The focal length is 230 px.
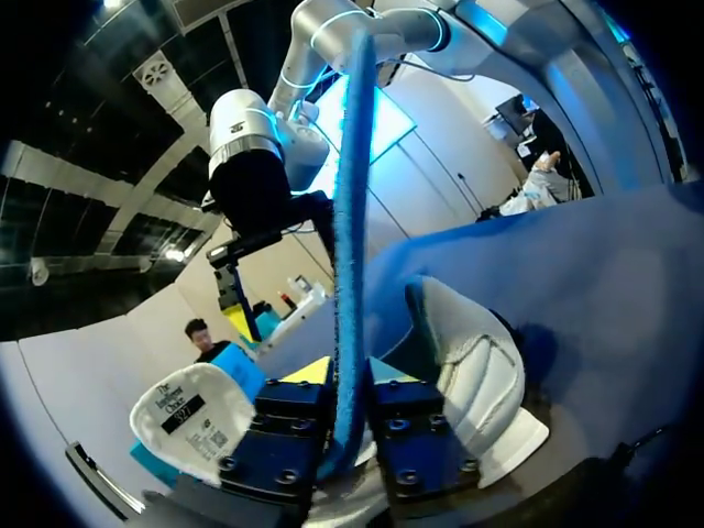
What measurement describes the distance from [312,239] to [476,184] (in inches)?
71.75

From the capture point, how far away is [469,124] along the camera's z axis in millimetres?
2014

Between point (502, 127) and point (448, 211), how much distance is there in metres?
1.28

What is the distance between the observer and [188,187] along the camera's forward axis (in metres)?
4.43

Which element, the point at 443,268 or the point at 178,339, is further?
the point at 178,339

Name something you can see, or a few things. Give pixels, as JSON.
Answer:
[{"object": "insole", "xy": [352, 220]}]

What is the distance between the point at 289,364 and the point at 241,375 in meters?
0.13

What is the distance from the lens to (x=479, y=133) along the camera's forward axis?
2.03 meters

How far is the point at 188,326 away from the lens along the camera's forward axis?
146.0 centimetres

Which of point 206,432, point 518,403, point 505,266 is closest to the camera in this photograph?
point 518,403

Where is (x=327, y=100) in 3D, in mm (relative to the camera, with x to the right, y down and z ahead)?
(-161, -1199, 1333)

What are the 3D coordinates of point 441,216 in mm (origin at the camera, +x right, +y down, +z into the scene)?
(906, -528, 2139)

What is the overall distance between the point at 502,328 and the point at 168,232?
720.0 centimetres

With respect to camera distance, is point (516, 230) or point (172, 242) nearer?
point (516, 230)

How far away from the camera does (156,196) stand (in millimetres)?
3974

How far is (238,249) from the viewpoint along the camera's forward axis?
0.21 m

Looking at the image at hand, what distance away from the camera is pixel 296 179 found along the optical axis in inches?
14.06

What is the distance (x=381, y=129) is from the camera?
54.36 inches
